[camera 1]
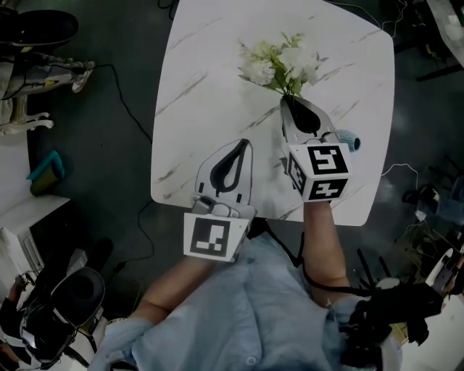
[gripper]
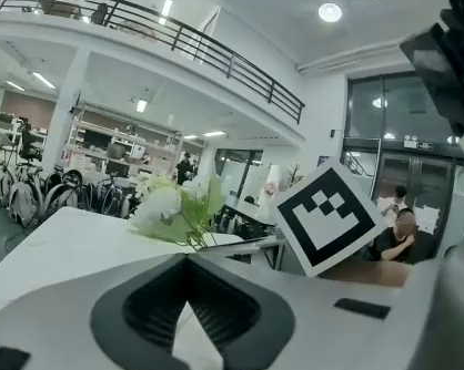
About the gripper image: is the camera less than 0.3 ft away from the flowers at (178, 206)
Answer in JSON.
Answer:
{"estimate": false}
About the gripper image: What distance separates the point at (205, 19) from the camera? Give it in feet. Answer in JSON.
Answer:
{"estimate_ft": 11.6}
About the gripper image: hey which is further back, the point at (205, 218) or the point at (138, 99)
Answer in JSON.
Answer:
{"estimate": "point at (138, 99)"}
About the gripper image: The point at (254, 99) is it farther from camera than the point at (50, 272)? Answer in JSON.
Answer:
{"estimate": true}
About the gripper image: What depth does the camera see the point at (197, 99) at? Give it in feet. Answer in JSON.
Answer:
{"estimate_ft": 10.5}
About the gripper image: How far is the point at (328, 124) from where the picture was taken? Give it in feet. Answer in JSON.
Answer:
{"estimate_ft": 13.1}
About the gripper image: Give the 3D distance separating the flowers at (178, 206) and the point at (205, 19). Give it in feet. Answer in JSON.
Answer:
{"estimate_ft": 19.1}
